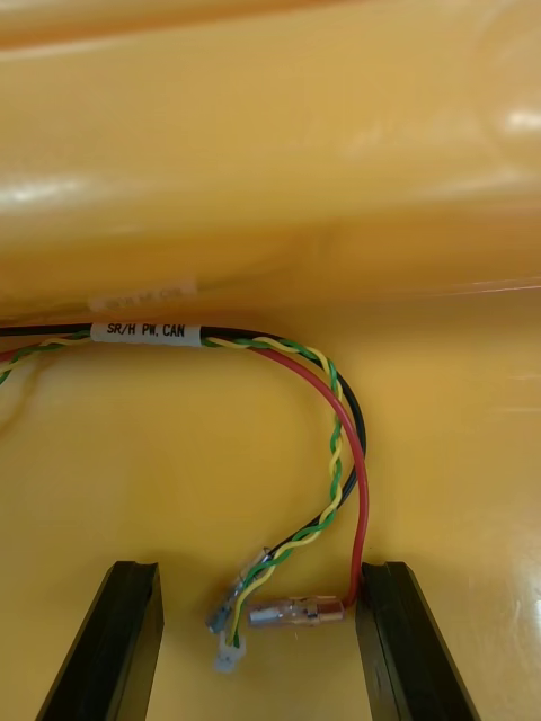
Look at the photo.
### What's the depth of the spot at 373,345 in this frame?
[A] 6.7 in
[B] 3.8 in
[B]

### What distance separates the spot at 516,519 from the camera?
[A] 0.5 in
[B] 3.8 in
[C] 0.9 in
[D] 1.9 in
[B]

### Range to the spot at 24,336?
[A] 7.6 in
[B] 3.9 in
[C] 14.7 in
[B]

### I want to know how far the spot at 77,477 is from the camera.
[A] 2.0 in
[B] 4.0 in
[B]

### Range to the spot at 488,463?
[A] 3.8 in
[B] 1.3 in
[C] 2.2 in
[A]

